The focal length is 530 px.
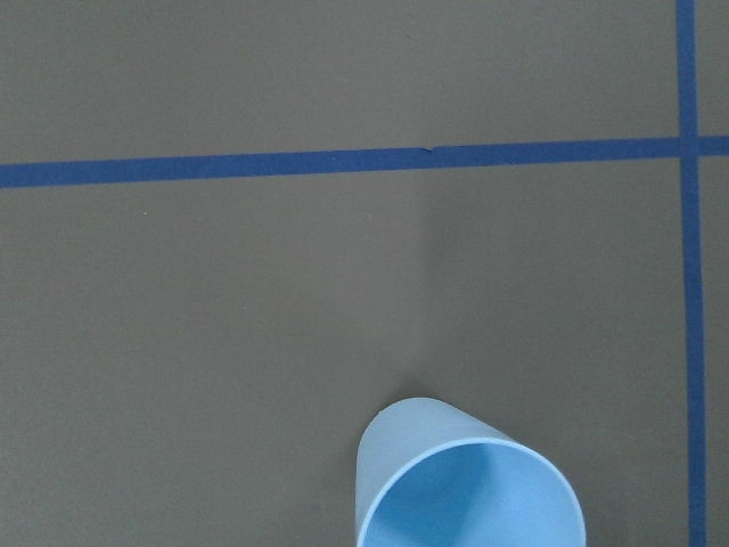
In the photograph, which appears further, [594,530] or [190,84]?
[594,530]

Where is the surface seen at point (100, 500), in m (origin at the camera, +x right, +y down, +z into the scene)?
(-0.118, 0.101, 0.236)

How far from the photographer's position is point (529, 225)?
255 mm

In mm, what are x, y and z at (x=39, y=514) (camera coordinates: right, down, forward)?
(-144, 106, 233)

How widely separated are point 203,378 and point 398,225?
113 millimetres

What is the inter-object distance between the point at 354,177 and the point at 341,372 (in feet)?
0.297

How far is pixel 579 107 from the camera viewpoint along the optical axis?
0.255m

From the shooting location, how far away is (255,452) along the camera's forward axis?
24.4 cm

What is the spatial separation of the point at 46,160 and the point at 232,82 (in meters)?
0.086

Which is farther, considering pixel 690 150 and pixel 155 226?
pixel 690 150

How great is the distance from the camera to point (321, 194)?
0.241 meters

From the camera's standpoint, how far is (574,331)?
0.856 ft

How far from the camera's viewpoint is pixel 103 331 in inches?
9.14

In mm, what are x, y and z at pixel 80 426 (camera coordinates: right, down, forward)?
(-126, 67, 233)

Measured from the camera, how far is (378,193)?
24.4 cm

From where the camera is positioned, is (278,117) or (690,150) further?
(690,150)

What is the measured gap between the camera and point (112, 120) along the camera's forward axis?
227mm

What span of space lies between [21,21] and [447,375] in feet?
0.796

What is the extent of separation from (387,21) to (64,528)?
0.271 m

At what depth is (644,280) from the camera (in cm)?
26.5

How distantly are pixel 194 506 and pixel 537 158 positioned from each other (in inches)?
8.98
